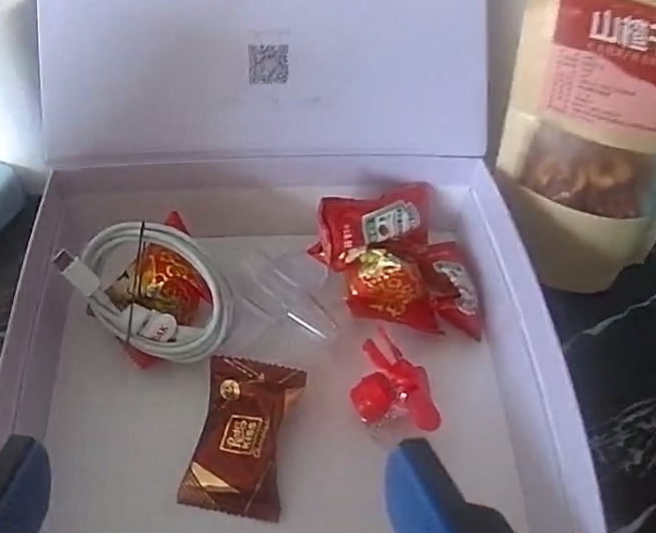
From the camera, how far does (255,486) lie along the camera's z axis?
233 millimetres

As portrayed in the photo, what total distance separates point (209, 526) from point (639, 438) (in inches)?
8.30

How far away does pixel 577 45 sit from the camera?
0.799ft

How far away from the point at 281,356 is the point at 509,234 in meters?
0.120

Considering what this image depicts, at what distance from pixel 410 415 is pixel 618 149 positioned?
0.524 feet

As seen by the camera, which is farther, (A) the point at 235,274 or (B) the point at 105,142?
(A) the point at 235,274

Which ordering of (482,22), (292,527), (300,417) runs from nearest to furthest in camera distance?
(292,527) → (300,417) → (482,22)

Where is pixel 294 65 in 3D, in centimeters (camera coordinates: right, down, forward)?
(-1.3, -9.4, 27.8)

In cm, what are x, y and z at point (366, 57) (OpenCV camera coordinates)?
(2.0, -9.9, 28.1)

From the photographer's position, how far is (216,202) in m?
0.305

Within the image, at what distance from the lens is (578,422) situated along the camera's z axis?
0.700 ft

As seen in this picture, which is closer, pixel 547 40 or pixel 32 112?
pixel 547 40

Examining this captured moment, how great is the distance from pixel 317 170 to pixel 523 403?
0.481 ft

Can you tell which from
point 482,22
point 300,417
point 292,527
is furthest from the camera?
point 482,22

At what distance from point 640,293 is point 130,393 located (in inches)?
11.37

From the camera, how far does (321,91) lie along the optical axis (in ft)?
0.930

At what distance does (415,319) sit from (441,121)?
3.81 inches

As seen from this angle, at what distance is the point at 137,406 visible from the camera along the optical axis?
0.847 ft

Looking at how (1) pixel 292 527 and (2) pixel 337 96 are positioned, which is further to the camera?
(2) pixel 337 96

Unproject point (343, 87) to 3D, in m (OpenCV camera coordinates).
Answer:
(0.009, -0.084, 0.284)

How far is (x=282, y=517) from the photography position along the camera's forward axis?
23.4 cm

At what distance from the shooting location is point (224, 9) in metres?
0.265

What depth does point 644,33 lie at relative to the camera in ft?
0.774
